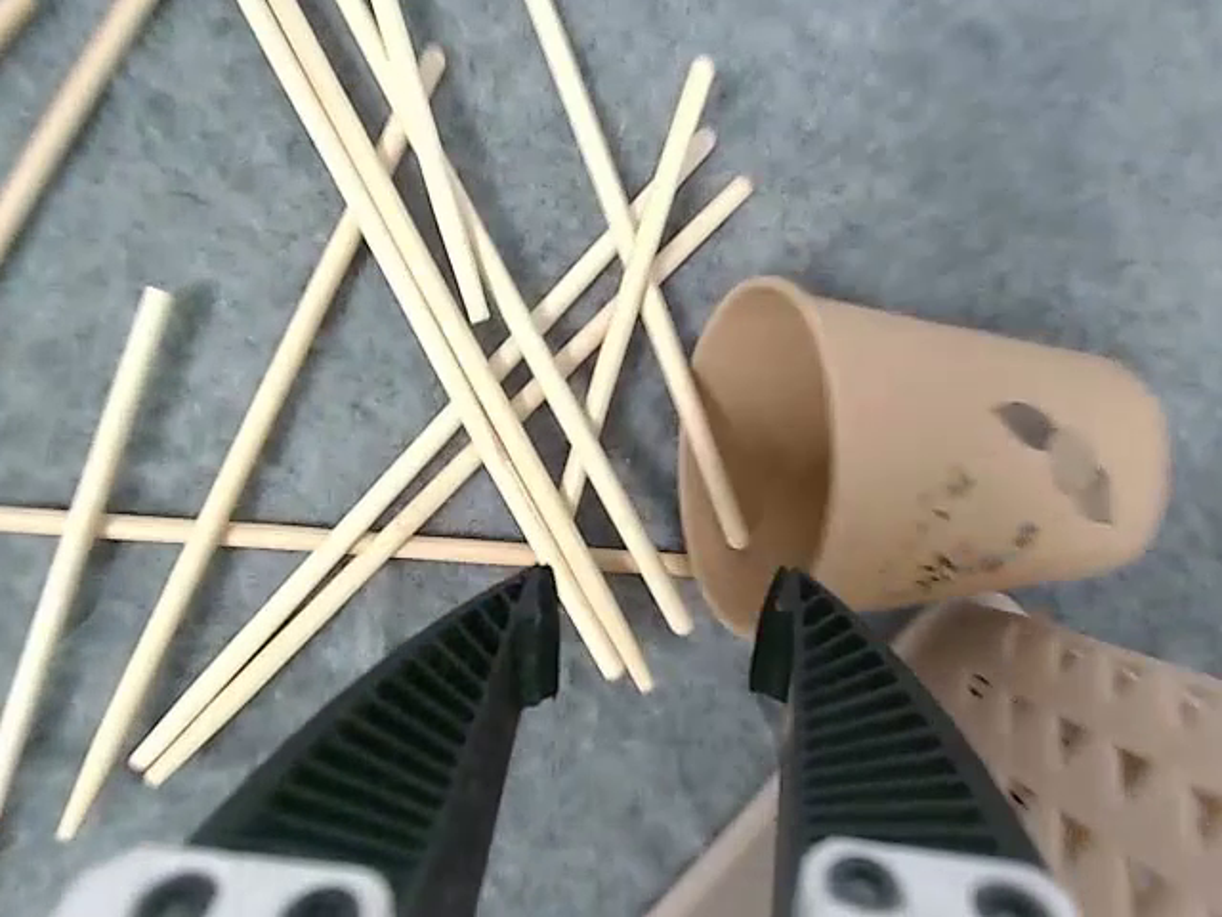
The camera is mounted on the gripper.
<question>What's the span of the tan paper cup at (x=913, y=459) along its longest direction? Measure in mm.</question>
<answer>approx. 103 millimeters</answer>
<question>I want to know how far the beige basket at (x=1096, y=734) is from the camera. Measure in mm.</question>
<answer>approx. 164 millimeters</answer>
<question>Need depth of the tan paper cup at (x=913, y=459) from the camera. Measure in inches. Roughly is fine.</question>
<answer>approx. 6 inches</answer>
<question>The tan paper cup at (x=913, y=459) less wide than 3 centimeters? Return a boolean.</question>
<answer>false</answer>
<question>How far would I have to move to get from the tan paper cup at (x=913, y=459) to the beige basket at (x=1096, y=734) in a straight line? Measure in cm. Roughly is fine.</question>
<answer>approx. 6 centimeters</answer>
